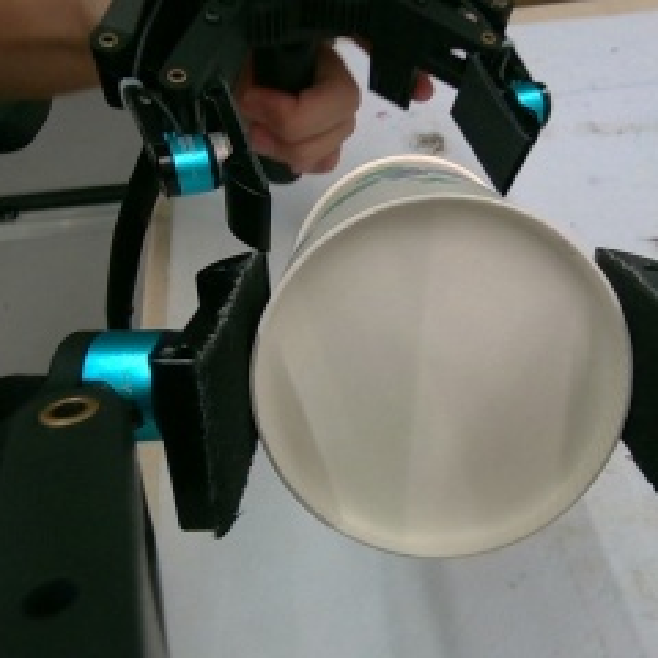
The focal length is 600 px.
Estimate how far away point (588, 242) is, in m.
0.320
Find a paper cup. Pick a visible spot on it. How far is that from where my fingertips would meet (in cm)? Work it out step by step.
Where the fingertips would meet: pixel (430, 363), depth: about 11.2 cm
Paper cup: pixel (442, 366), depth: about 8.4 cm
Forward = object depth - fingertip depth = 8.4 - 11.2 = -2.8 cm
Right of the fingertips: about 0.0 cm
Down from the fingertips: about -0.1 cm
Straight-line distance = sqrt(forward^2 + right^2 + down^2) = sqrt((-2.8)^2 + 0.0^2 + (-0.1)^2) = 2.8 cm
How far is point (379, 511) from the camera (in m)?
0.090
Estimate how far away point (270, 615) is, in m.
0.197
